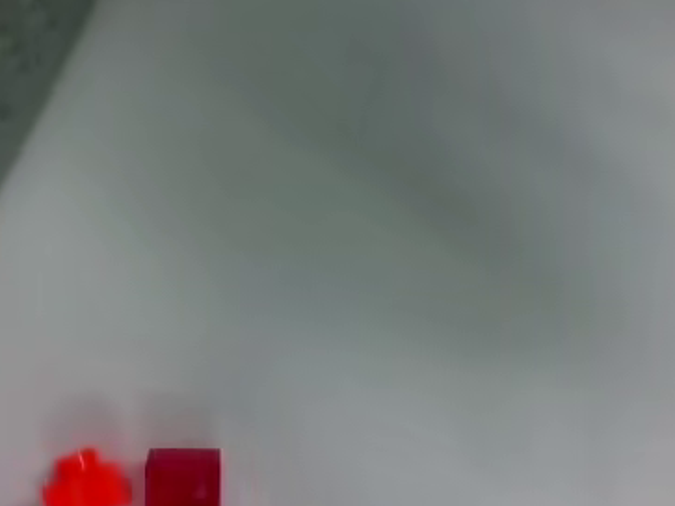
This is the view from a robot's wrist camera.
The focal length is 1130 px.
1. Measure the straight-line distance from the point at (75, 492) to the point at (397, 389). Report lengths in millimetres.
71 mm
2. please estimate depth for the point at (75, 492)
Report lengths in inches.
8.9 in
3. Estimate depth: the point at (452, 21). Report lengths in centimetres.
26.0 cm
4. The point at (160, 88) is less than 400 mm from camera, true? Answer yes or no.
Yes
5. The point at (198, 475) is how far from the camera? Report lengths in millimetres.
233 mm
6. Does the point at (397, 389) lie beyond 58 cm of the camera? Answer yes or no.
No
